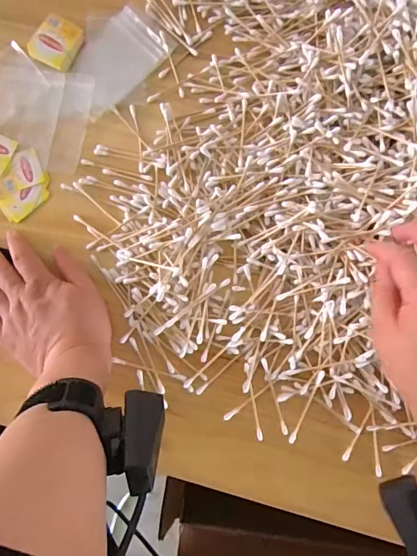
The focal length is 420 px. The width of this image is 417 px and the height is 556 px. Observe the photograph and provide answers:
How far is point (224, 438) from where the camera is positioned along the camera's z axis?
0.40 metres

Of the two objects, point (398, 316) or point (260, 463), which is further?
point (260, 463)

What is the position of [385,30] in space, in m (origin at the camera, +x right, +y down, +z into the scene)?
(0.161, -0.226, 0.382)

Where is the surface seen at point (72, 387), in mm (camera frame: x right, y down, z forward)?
(-97, 78, 299)

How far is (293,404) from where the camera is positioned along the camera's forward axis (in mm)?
398

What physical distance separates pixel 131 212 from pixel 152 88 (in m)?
0.13

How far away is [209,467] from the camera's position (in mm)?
392

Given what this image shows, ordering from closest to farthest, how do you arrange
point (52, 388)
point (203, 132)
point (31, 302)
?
point (52, 388) → point (31, 302) → point (203, 132)

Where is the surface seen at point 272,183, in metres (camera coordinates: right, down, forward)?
(0.062, -0.090, 0.400)

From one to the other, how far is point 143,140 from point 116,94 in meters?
0.06

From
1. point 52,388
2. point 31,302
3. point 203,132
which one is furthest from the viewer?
point 203,132

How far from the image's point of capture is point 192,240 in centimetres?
39.2

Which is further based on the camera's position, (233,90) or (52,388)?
(233,90)

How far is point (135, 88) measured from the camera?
0.43 metres

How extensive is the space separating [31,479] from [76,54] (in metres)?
0.40

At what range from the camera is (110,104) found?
1.411 ft

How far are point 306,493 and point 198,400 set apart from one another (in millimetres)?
131

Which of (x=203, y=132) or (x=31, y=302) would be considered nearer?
(x=31, y=302)

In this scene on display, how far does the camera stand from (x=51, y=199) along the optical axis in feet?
1.39

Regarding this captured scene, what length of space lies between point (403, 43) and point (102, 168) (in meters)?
0.30

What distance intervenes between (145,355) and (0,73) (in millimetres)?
331

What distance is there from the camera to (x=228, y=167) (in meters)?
0.42

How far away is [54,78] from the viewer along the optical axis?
430 mm
